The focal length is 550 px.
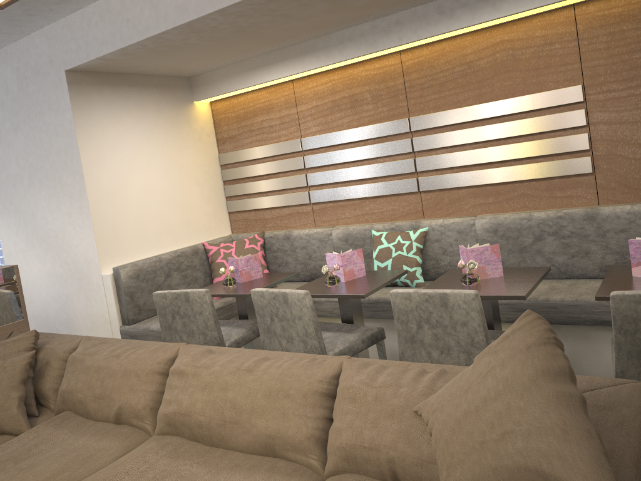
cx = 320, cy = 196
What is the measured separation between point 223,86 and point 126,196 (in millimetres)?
1139

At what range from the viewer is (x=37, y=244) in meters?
4.09

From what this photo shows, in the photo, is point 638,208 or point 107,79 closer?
point 638,208

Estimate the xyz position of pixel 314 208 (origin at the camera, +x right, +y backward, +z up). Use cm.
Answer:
(-5, -424, -9)

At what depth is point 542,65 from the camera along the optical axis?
3219 millimetres

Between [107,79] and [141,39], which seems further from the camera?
[107,79]

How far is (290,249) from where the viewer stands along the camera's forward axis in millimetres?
4202

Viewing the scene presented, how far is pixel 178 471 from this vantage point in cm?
181

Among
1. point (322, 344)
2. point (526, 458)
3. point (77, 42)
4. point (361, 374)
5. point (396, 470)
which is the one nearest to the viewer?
point (526, 458)

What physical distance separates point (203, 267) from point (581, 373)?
265cm

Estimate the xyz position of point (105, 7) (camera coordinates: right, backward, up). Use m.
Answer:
(-1.29, -3.31, 1.13)

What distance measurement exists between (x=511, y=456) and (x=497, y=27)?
276 centimetres

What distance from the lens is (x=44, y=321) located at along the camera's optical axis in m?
4.19

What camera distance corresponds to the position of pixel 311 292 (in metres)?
2.93

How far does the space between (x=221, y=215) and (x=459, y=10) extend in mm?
2516

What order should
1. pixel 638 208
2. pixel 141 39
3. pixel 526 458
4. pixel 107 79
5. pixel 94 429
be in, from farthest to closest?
pixel 107 79 > pixel 141 39 > pixel 638 208 > pixel 94 429 > pixel 526 458

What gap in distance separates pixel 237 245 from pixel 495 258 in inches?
84.2

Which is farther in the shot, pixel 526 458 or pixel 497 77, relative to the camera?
pixel 497 77

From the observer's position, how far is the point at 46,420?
239 cm

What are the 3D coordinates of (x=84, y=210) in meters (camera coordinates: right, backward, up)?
(-1.58, -3.71, -0.09)

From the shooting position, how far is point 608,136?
308 cm

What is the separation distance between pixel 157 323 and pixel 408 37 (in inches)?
95.6

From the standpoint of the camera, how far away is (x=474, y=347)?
2.11m
